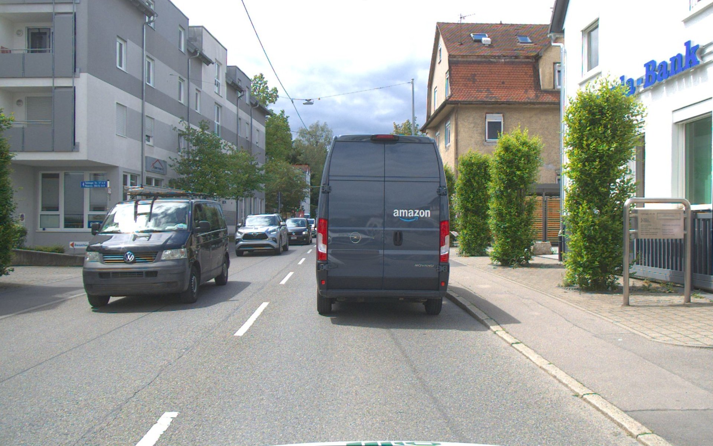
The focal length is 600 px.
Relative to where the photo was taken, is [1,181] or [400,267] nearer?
[400,267]

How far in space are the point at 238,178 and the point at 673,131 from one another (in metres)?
24.1

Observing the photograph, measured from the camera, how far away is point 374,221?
8.72m

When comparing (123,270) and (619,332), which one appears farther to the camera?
(123,270)

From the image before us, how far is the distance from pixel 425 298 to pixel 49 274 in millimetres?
13154

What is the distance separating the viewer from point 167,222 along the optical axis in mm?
12728

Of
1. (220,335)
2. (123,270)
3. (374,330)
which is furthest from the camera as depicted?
(123,270)

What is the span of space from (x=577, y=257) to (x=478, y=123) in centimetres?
2557

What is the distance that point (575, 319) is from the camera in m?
8.84

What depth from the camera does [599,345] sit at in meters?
7.15

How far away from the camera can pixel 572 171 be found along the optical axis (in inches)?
466

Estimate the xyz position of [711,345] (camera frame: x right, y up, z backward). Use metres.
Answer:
(4.10, -1.41, -7.04)

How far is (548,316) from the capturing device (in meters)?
9.05

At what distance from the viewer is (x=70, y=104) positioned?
79.2 ft

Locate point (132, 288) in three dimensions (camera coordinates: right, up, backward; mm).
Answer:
(-3967, -1136, -10341)

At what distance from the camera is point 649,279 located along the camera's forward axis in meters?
12.6

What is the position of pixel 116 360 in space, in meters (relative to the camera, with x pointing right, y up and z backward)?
(-2.69, -1.47, -6.53)

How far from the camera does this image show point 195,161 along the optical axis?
3284 centimetres

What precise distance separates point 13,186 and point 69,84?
478 inches

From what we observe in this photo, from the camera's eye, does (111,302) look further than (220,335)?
Yes

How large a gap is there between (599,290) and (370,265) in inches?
208

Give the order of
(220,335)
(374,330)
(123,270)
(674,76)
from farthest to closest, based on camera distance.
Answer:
(674,76)
(123,270)
(374,330)
(220,335)

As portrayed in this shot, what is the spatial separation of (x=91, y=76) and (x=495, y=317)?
2139 centimetres
